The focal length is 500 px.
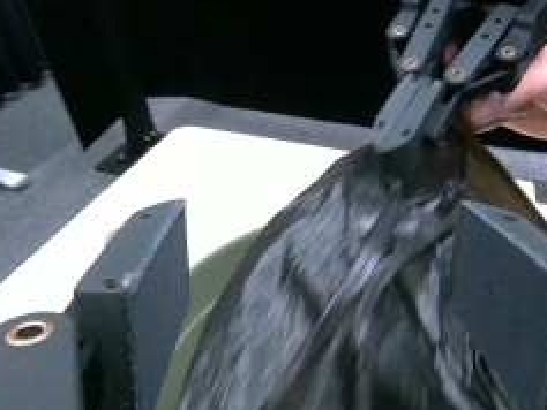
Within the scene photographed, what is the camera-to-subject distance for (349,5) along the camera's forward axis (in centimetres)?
130.9

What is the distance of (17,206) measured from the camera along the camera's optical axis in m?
1.762

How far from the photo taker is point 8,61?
2401 millimetres

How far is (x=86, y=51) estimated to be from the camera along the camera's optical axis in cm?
153.1

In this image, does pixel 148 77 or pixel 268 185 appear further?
pixel 148 77

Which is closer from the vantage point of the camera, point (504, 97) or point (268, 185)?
point (504, 97)

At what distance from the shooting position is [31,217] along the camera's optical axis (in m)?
1.698

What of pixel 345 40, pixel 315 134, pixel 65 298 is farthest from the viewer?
pixel 315 134

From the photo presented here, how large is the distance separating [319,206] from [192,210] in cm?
42.3

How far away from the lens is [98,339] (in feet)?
0.233

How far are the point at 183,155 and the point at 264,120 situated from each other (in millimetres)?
1255

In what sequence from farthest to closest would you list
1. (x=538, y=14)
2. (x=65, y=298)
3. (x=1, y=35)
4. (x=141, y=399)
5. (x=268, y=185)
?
(x=1, y=35)
(x=268, y=185)
(x=65, y=298)
(x=538, y=14)
(x=141, y=399)

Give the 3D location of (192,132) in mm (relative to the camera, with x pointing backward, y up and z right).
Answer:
(-754, 109, -121)

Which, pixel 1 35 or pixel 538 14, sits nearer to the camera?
pixel 538 14

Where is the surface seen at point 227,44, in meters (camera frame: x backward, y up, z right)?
(-1.561, 0.501, -0.144)

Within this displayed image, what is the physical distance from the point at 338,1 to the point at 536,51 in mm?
1195

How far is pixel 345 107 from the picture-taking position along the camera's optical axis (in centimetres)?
151.9

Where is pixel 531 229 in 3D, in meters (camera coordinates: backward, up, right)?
(-0.088, -0.004, 0.046)

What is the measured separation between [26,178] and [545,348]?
2.016 m

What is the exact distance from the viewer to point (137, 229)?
89 millimetres

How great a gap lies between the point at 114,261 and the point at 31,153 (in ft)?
7.191

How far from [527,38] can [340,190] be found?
0.096 meters

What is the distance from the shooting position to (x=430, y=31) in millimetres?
216
